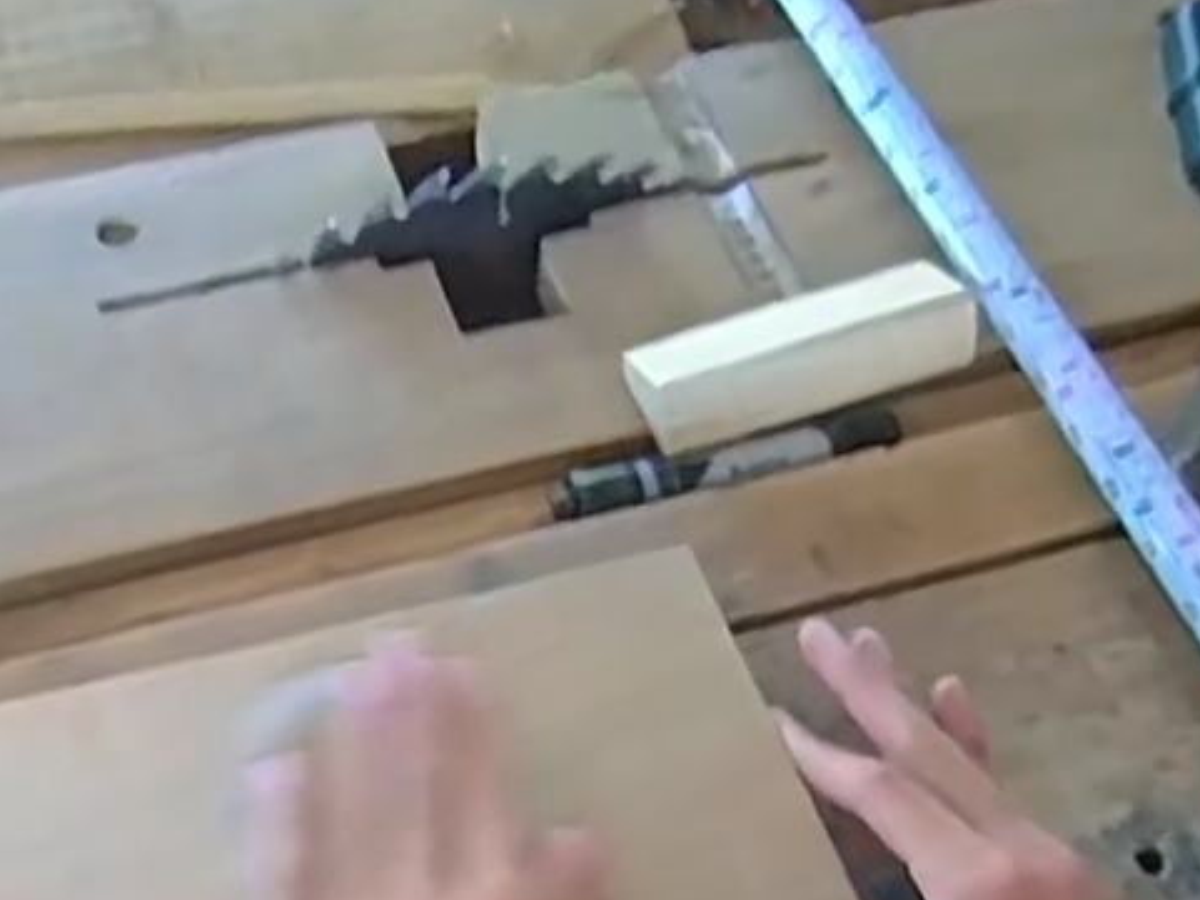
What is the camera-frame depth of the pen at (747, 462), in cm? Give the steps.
Opposite edges: (550, 503), (902, 427)
Actual size parallel to the image plane ≈ 13.3 cm
Apparent size = √((902 - 550)² + (503 - 427)²) = 360 px
Focal length ≈ 1490 px
Depth = focal length · actual size / apparent size = 1490 · 13.3 / 360 = 55.0 cm
